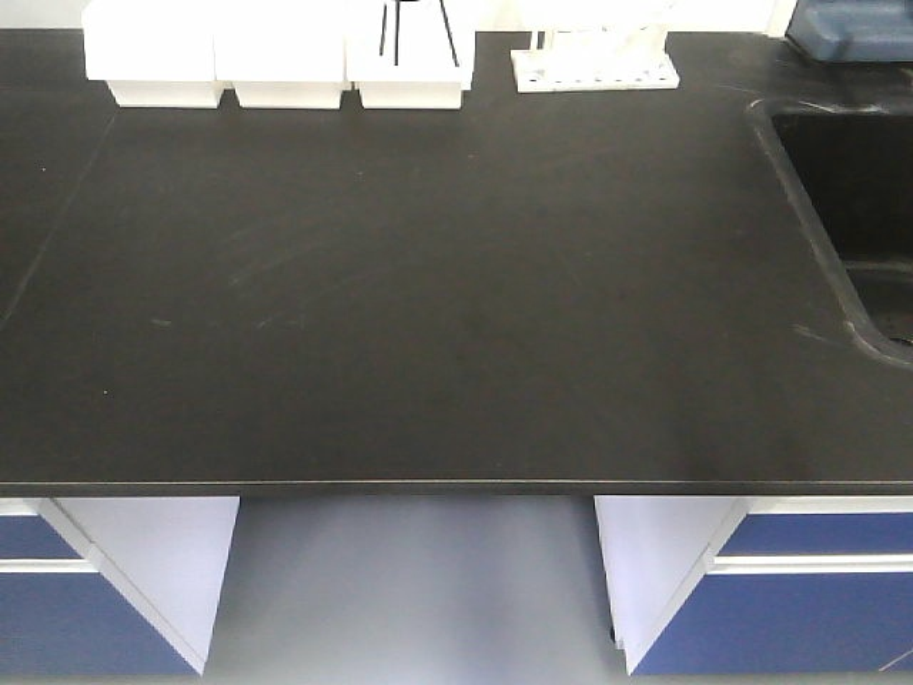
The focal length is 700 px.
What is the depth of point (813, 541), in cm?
72.7
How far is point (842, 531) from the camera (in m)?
0.711
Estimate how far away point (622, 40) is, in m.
0.939
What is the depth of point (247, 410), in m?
0.616
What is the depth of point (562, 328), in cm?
67.7
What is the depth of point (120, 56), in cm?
91.8
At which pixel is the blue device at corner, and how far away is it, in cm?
(825, 30), 97.1 cm
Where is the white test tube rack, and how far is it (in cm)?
(578, 46), 94.1 cm
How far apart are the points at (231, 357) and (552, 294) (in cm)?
31.7
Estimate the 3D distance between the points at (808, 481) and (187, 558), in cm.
83.5
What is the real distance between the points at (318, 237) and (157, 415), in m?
0.259
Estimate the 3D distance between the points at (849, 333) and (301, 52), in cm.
76.8
